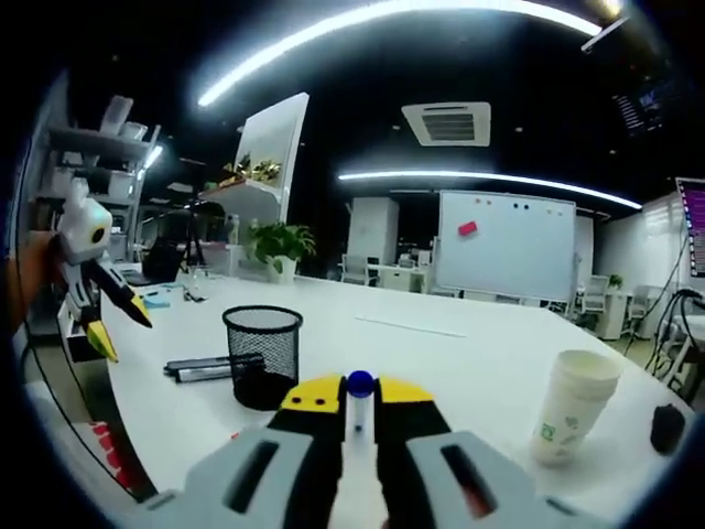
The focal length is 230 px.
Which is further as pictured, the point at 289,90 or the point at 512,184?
the point at 512,184

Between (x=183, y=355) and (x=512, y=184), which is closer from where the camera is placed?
(x=183, y=355)

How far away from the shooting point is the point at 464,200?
127.5 centimetres

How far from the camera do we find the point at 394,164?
12.898 ft

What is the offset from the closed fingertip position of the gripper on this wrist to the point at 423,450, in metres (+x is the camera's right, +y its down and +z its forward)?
(0.005, -0.005, -0.081)

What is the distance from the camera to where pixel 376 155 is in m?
3.677

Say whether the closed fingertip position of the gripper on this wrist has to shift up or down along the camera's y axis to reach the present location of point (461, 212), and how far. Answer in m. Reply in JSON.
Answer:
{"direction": "up", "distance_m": 0.375}

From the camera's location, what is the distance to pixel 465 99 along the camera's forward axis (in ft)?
5.751

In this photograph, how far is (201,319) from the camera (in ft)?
1.413

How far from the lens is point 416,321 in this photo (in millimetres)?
636

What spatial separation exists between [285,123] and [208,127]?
98.38 inches

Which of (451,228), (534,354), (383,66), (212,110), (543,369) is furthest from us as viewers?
(212,110)

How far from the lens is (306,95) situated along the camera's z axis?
1390mm

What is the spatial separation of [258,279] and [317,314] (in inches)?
26.27

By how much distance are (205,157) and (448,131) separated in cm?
415.3

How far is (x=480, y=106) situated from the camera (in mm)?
1695

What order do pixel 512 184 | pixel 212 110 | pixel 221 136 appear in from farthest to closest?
pixel 512 184
pixel 221 136
pixel 212 110

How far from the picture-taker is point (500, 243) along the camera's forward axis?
3.847 ft

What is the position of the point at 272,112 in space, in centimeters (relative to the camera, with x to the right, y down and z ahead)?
(-73.3, -123.7, 148.6)

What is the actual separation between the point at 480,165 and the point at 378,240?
337.8 centimetres

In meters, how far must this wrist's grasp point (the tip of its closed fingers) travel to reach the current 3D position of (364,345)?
0.323

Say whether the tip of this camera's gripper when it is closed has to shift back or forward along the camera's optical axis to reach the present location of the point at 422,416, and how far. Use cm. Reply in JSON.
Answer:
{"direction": "back", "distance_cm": 5.9}

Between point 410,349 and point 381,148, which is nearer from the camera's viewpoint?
point 410,349

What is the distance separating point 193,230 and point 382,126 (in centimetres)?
267.2

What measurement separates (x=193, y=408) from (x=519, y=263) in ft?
4.755

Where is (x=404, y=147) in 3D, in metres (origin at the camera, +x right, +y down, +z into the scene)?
(0.652, -1.834, 3.242)

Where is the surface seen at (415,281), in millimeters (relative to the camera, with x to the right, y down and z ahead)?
(807, 250, 3479)
